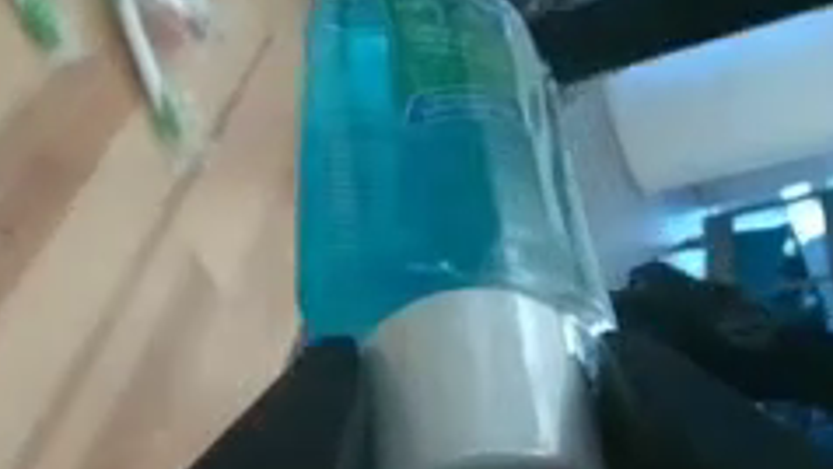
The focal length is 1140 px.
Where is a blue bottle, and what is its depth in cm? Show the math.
Pixel: (435, 176)
Endpoints: (301, 157), (559, 142)
Apparent size = √((559 - 301)² + (157 - 142)²) = 258 px
Physical size ≈ 3.0 cm
Depth = focal length · physical size / apparent size = 1140 · 3.0 / 258 = 13.3 cm
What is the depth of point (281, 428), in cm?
8.3
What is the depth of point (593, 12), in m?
0.644
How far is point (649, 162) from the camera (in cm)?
497.6
